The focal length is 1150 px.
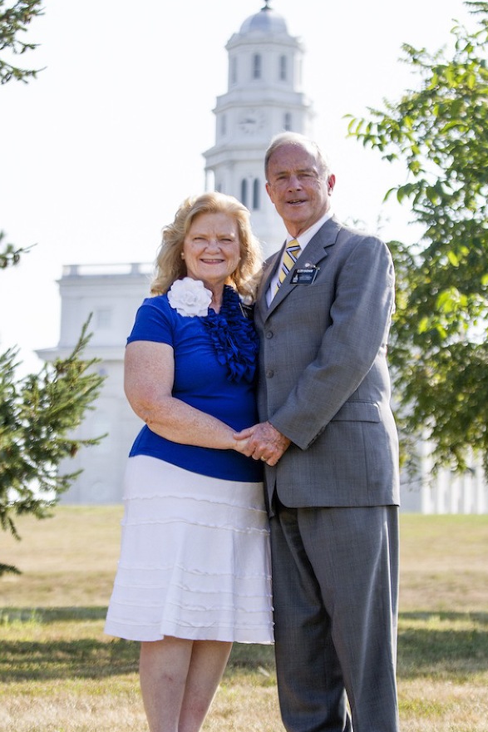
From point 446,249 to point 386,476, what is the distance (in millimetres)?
6345

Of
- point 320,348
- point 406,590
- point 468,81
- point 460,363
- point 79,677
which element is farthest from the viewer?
point 406,590

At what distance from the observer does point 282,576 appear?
180 inches

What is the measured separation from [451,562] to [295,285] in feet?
82.3

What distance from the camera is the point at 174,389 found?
454 cm

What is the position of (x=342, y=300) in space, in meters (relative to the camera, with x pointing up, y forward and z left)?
(0.25, 4.44, -0.38)

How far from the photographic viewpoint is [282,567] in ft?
15.0

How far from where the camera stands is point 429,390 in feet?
44.4

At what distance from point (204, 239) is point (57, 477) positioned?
186 inches

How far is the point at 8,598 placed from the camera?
20.2m

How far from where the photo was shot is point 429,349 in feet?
42.7

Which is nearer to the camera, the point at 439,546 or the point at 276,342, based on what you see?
the point at 276,342

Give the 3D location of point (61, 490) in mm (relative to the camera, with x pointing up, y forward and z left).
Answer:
(-976, 9049, 1436)

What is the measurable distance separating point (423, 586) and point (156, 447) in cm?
1879

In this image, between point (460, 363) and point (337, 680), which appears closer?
point (337, 680)

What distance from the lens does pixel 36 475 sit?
9086mm

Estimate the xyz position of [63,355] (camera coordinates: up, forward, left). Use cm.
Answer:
(67, 7470, 1169)

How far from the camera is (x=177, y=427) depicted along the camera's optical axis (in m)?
4.38

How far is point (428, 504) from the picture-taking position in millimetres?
70488

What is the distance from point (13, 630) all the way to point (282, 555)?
759 centimetres

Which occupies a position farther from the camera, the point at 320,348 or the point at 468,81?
the point at 468,81

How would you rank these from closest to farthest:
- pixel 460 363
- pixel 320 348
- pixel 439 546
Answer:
pixel 320 348 → pixel 460 363 → pixel 439 546

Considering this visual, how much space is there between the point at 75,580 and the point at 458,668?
608 inches
